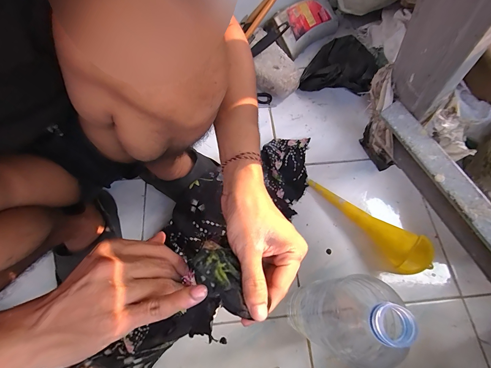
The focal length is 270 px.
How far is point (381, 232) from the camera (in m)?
0.49
